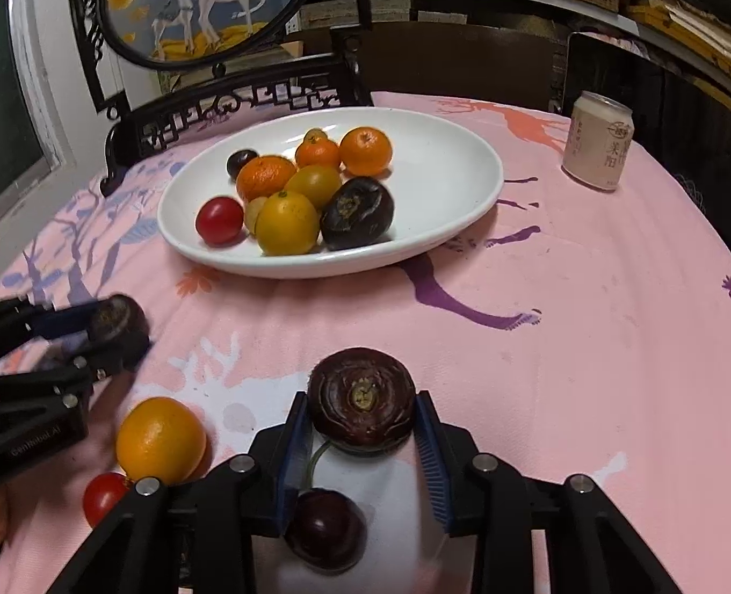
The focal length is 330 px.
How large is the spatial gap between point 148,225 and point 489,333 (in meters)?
0.282

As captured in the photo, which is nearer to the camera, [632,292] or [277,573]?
[277,573]

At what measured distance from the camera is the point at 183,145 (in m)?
0.387

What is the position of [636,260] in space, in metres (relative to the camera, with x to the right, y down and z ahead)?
(0.195, -0.030, 0.179)

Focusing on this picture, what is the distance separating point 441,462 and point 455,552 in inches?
1.84

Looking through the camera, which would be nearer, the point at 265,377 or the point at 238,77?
the point at 265,377

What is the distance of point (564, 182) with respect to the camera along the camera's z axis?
10.10 inches

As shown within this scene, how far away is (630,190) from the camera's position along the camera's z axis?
0.820 ft

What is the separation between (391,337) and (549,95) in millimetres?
1049

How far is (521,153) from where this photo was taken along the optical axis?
0.974 ft

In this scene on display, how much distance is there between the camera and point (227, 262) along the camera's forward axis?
0.475ft

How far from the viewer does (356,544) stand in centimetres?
8.0

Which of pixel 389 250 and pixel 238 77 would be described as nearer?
pixel 389 250

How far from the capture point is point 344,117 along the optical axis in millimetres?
309

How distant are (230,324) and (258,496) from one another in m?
0.113

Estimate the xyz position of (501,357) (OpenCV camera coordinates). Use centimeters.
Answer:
(6.2, 2.7, 14.1)

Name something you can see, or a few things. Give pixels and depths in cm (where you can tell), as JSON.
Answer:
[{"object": "dark cherry", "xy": [325, 528], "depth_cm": 7.8}, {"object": "white plate", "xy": [450, 182], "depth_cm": 23.3}, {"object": "small red tomato", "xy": [104, 499]}, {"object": "pale drink can", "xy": [598, 147], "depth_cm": 22.2}]

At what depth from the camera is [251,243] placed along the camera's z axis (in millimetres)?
198
